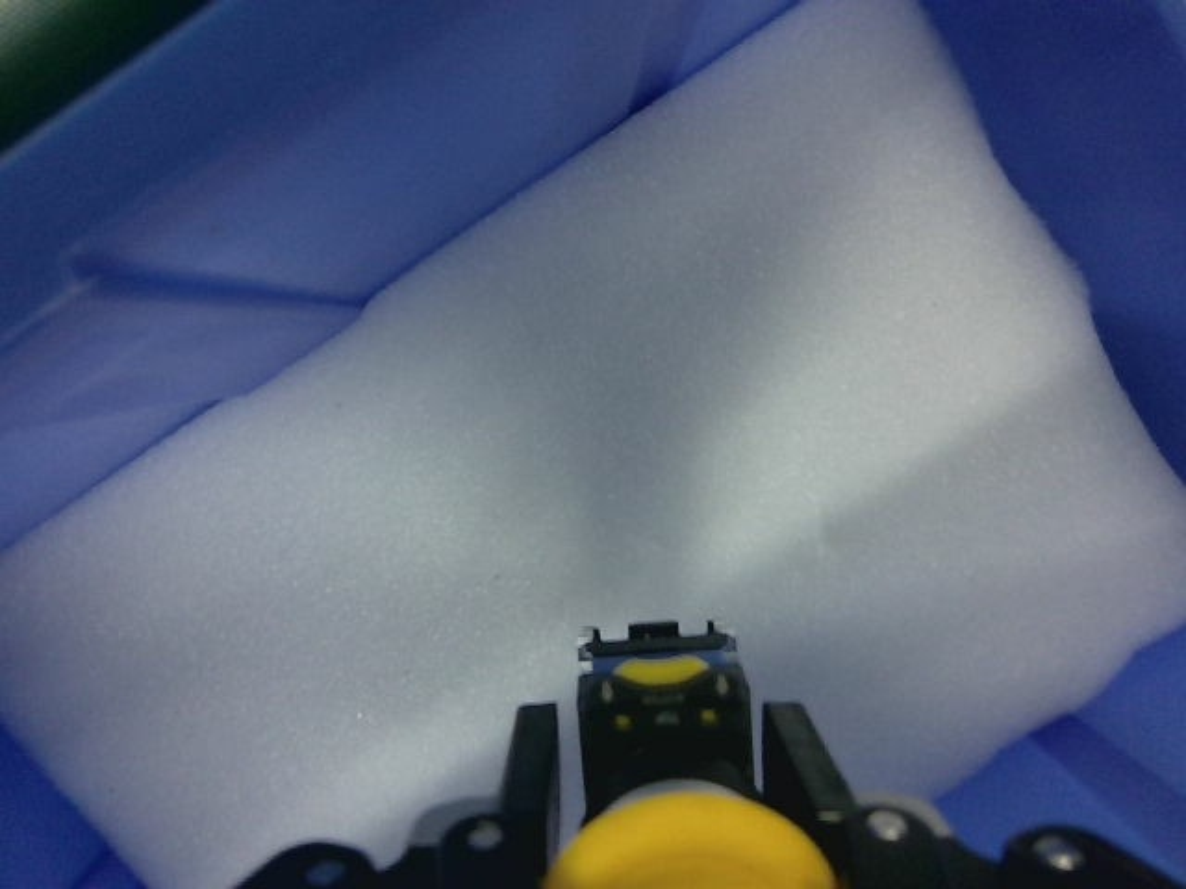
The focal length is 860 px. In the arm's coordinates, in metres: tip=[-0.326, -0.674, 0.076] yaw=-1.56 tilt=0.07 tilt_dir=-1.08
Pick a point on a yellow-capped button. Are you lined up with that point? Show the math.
Yellow-capped button: pixel (666, 843)
Spot straight below the gripper: (627, 647)
Gap right in the picture ≈ -0.006 m (measured in the arm's xy plane; from this camera angle, the point appears right of the landing spot)
Gap up in the picture ≈ 0.010 m (measured in the arm's xy plane; from this camera angle, the point appears below the landing spot)
Picture right, in the arm's axes = (cos(yaw), sin(yaw)) = (cos(-1.56), sin(-1.56)) = (0.011, -1.000)
Picture up, in the arm's axes = (-sin(yaw), cos(yaw)) = (1.000, 0.011)
Move = gap right · picture right + gap up · picture up = -0.006 · (0.011, -1.000) + 0.010 · (1.000, 0.011) = (0.010, 0.006) m
Goal = tip + move = (-0.326, -0.674) + (0.010, 0.006) = (-0.316, -0.668) m
Distance to move = √(0.010² + 0.006²) = 0.012 m
Lined up (within 0.02 m)? 0.012 < 0.02, so yes
